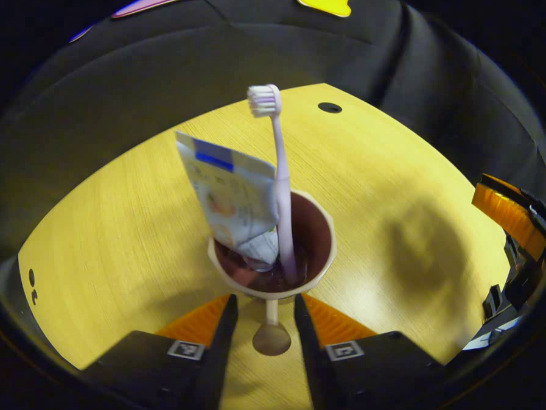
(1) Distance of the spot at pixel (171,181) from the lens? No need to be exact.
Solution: approximately 27 cm
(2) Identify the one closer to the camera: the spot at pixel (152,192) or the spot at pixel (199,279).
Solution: the spot at pixel (199,279)
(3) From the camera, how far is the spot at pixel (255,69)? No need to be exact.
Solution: approximately 30 cm
